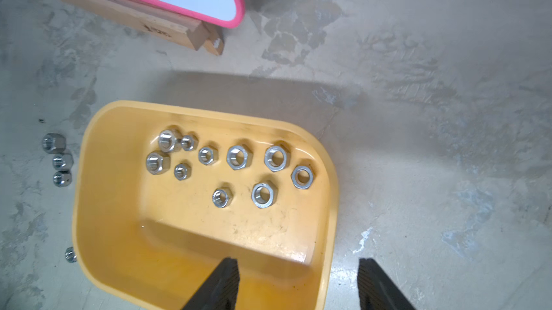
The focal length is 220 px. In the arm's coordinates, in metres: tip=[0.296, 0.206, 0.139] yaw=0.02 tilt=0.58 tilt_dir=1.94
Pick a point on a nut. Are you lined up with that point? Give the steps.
Nut: pixel (158, 160)
Spot straight below the gripper: (326, 214)
Gap right in the picture ≈ -0.201 m
Gap up in the picture ≈ 0.050 m
Picture right, in the arm's axes = (cos(yaw), sin(yaw)) = (cos(0.02), sin(0.02)) = (1.000, 0.020)
Picture up, in the arm's axes = (-sin(yaw), cos(yaw)) = (-0.020, 1.000)
Move = gap right · picture right + gap up · picture up = -0.201 · (1.000, 0.020) + 0.050 · (-0.020, 1.000) = (-0.202, 0.046) m
Target = tip + move = (0.296, 0.206) + (-0.202, 0.046) = (0.094, 0.252) m
Distance to move = √((-0.202)² + 0.046²) = 0.207 m
Lined up (within 0.02 m)? 0.207 ≥ 0.02, so no
